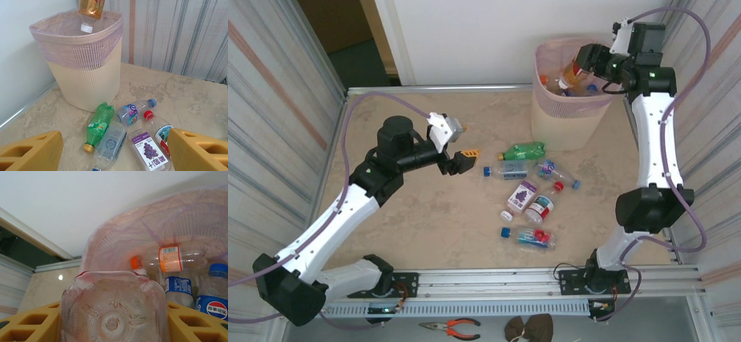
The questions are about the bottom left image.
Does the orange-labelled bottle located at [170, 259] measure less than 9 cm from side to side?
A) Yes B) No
A
